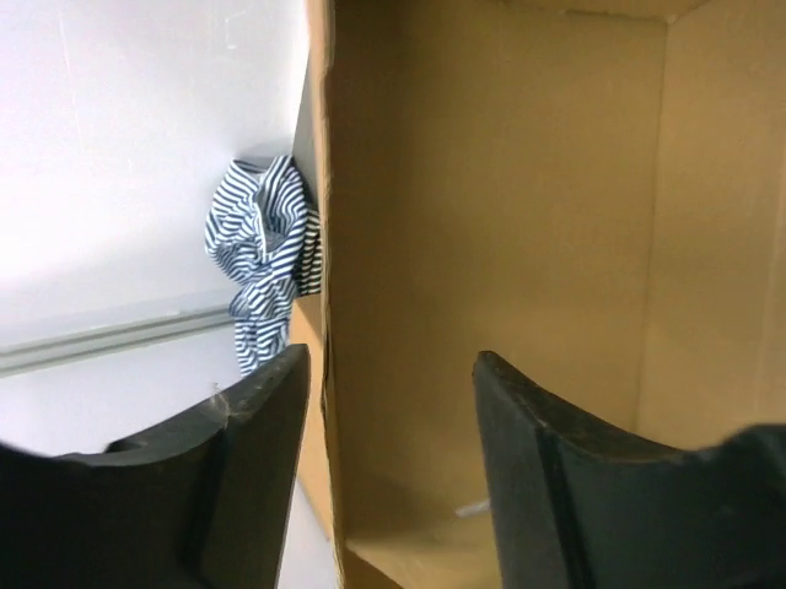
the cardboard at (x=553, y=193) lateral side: Right.
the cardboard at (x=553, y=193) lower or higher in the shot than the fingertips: Higher.
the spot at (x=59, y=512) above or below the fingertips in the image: Below.
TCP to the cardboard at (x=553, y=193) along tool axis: 9.8 cm.
